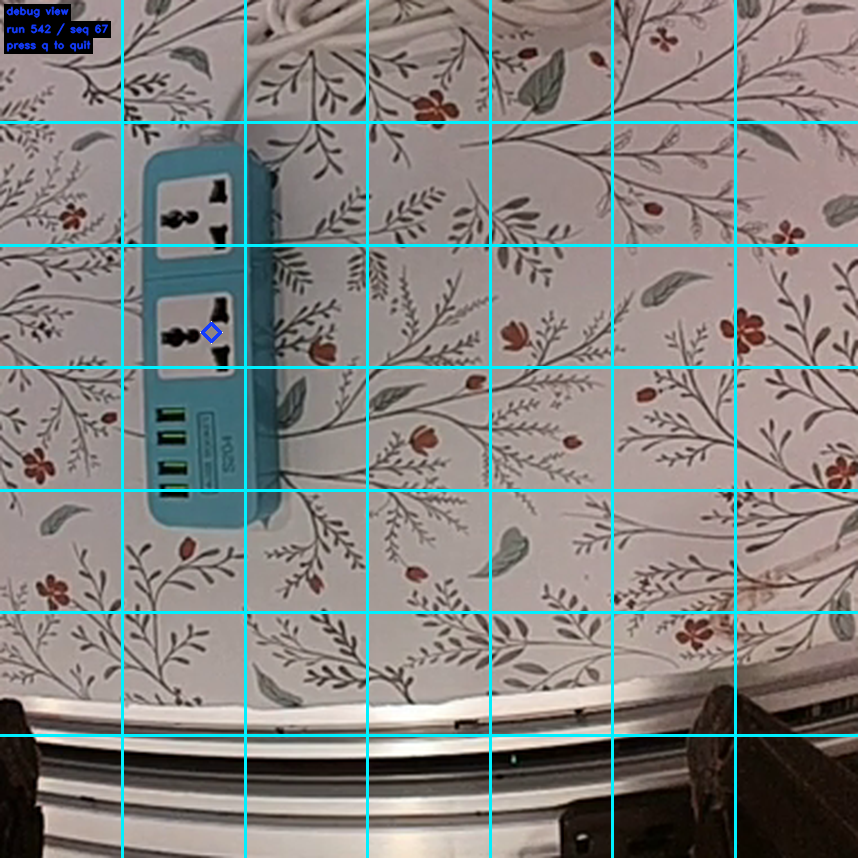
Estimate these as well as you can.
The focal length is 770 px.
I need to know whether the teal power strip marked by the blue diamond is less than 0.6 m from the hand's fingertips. Yes.
